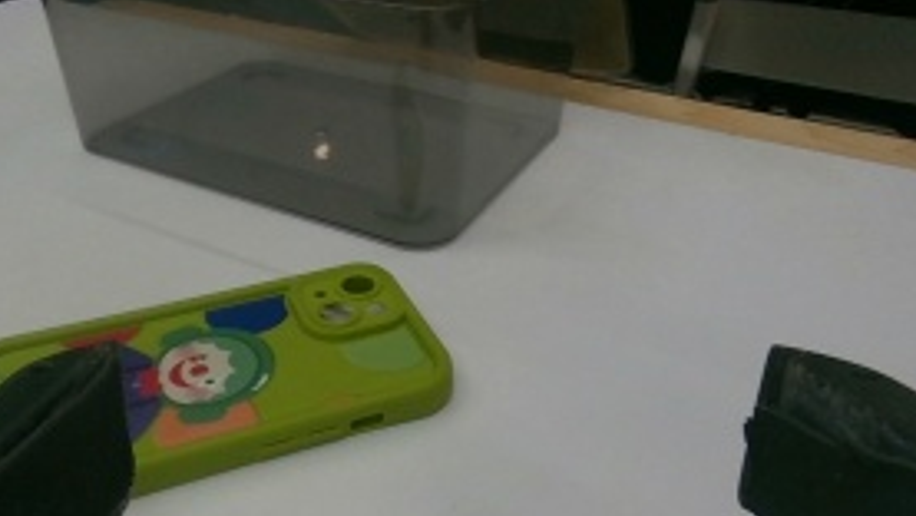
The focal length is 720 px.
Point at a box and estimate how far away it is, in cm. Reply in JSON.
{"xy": [272, 67], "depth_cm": 28.8}
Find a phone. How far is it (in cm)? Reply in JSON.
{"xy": [289, 365], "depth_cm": 23.4}
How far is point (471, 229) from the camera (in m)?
0.318
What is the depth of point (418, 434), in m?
0.224
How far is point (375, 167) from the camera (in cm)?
28.8
